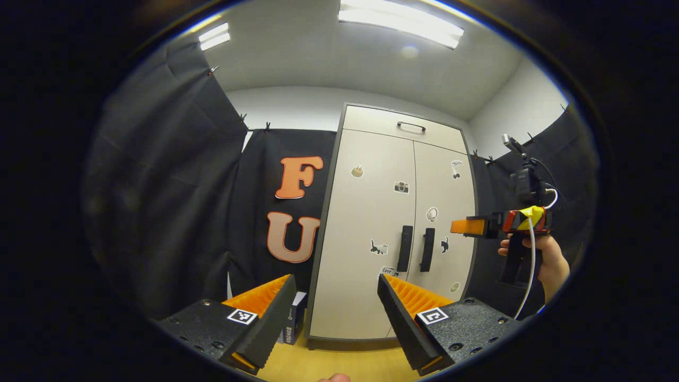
> is the black handle @ (411, 126) more distant from the lens than the beige double-door shoe cabinet @ (371, 213)
True or false?
true
> What distance separates the beige double-door shoe cabinet @ (371, 213) from the black handle @ (411, 126), in mm? Number only.
426
> Is the surface at (198, 194) more remote from the camera than the surface at (353, 254)? True or false?
true
> How far back from the lens is the surface at (276, 118), in mm? Number only.
2013
> How far from the surface at (276, 118) is the surface at (353, 254), in mm? Number only.
2260
> How distant is the surface at (250, 97) from the surface at (470, 264), in mm? Number only.
3361
> So which is further, the surface at (250, 97) or the surface at (447, 292)?
surface at (250, 97)
> Estimate the camera's range to the surface at (265, 138). Answer in mm. Number only.
1212
